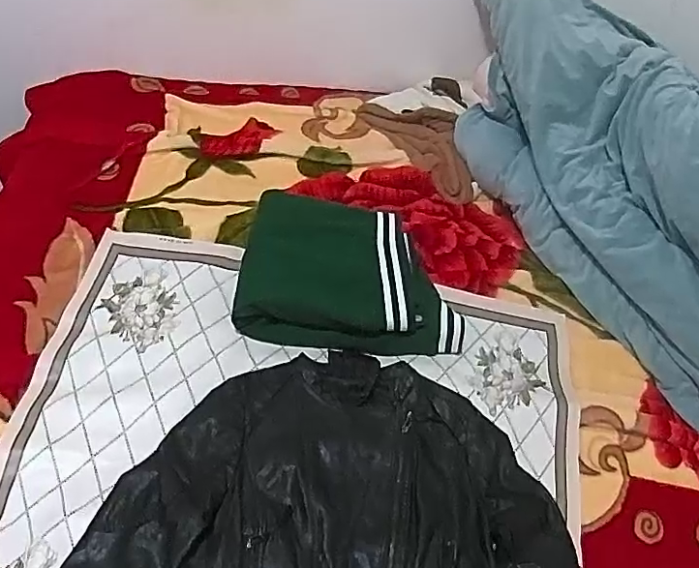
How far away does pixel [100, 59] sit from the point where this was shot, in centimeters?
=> Around 128.7 cm.
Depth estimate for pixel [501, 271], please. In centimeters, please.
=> Around 101.8 cm.
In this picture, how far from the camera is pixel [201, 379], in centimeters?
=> Depth: 78.2 cm.
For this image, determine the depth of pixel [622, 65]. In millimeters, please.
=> It's roughly 967 mm from the lens.
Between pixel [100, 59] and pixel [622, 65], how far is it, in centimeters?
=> Around 114.3 cm.
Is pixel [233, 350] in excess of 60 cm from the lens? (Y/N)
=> Y
